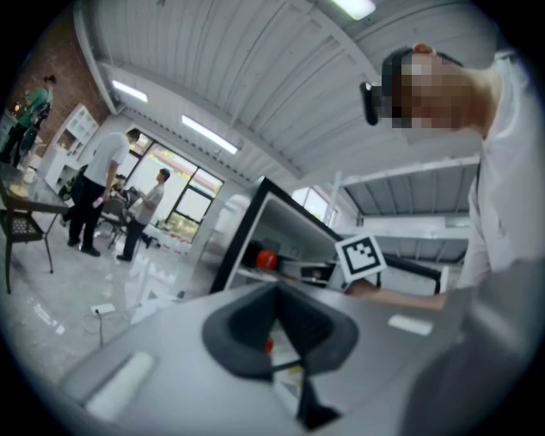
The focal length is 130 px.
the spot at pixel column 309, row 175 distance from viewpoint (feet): 8.1
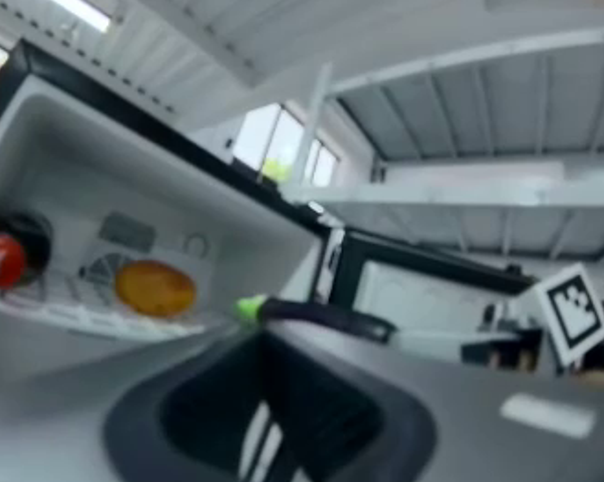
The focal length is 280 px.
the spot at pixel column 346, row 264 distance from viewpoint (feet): 1.2
